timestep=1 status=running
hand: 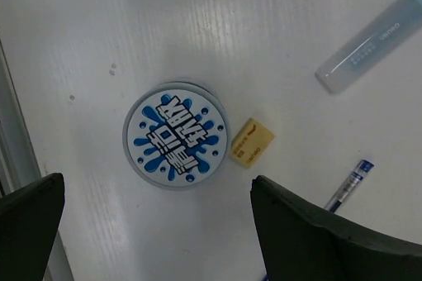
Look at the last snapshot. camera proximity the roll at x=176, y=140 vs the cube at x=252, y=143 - The roll
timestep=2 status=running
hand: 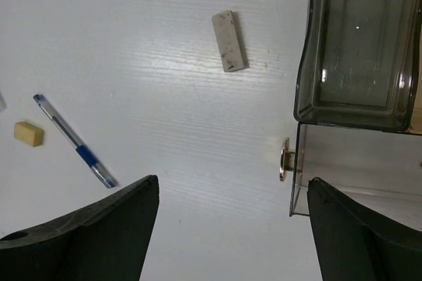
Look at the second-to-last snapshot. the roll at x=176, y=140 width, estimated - 0.063 metres
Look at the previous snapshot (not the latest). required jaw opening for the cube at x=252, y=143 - 0.024 metres
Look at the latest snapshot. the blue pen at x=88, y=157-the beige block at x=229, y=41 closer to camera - The beige block
